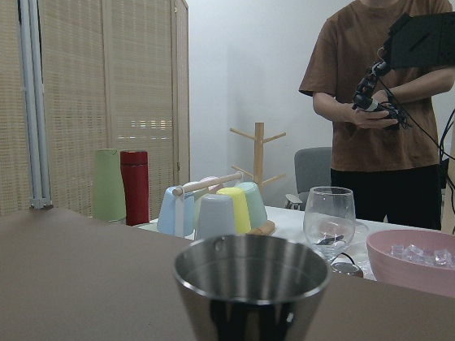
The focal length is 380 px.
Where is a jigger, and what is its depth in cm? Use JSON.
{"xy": [239, 329], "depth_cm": 18.6}
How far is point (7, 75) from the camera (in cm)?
117.8
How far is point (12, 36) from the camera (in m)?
1.175
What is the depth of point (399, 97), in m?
1.229
